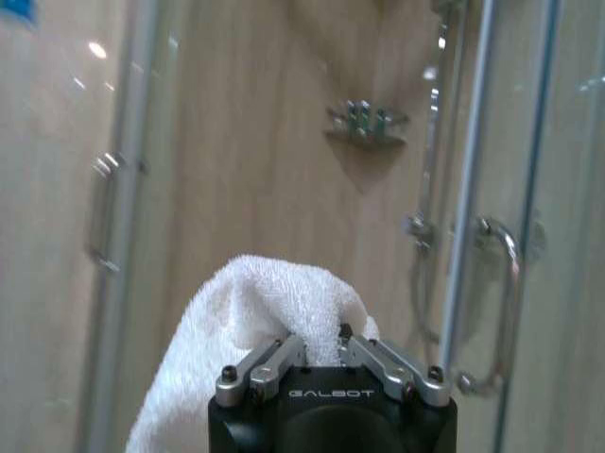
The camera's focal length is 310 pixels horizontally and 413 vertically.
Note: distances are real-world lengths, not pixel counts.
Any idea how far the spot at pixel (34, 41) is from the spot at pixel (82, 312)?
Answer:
557 mm
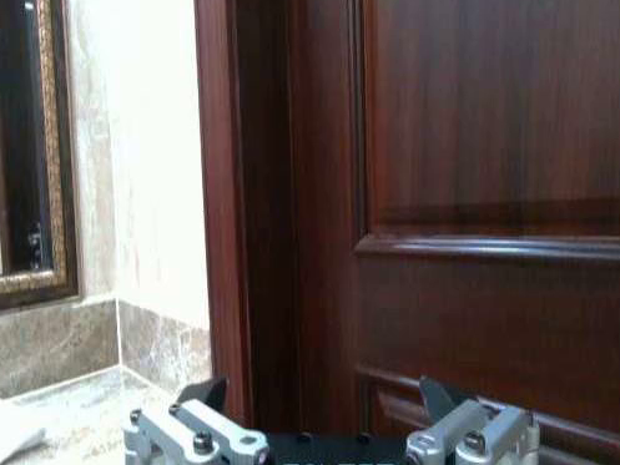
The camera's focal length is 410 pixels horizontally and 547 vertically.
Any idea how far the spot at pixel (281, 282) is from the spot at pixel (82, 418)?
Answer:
382 mm
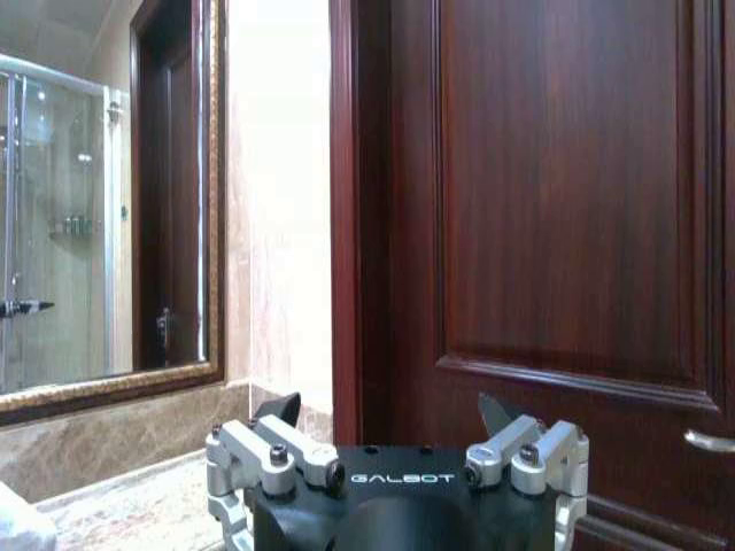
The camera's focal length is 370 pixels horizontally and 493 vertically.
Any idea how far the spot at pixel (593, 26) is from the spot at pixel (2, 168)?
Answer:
2605 mm
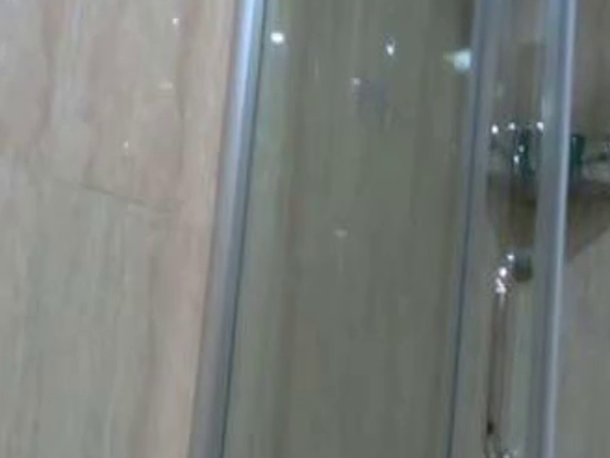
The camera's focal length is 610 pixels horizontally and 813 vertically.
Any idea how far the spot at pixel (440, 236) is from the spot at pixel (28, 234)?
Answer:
472 mm
